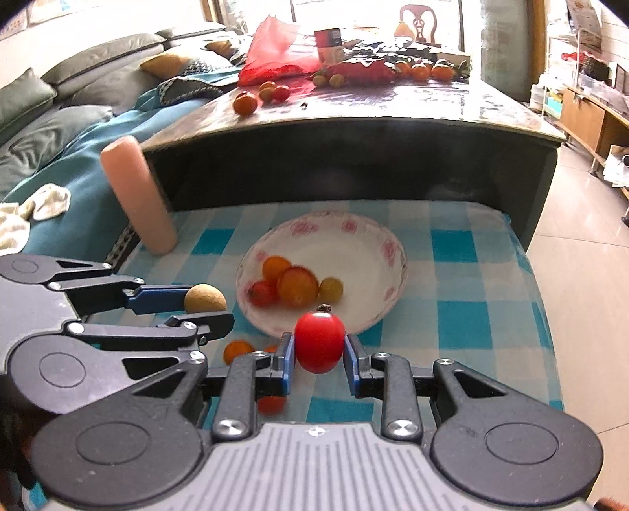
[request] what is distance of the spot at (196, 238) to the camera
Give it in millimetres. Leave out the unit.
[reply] 434
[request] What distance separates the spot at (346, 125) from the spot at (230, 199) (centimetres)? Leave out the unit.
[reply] 22.9
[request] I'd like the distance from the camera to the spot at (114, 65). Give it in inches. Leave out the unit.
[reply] 34.5
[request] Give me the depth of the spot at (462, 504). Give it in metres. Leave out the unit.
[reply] 0.033
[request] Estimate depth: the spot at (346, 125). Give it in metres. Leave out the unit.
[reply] 0.321
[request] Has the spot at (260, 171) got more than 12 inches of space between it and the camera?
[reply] Yep.
